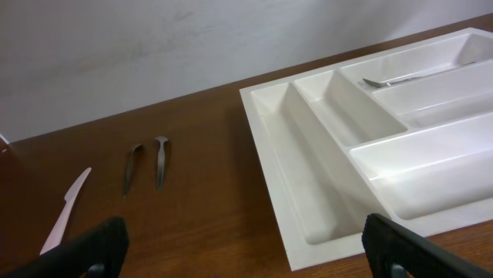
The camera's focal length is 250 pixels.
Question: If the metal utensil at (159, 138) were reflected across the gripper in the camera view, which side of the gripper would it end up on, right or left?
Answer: right

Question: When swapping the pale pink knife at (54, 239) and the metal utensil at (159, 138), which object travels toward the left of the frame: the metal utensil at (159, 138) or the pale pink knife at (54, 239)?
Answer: the metal utensil

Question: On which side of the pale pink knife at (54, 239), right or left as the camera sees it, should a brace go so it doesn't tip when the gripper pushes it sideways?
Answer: left

